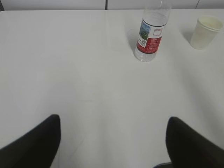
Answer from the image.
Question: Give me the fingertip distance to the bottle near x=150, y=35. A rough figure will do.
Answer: I'd put it at 13 inches.

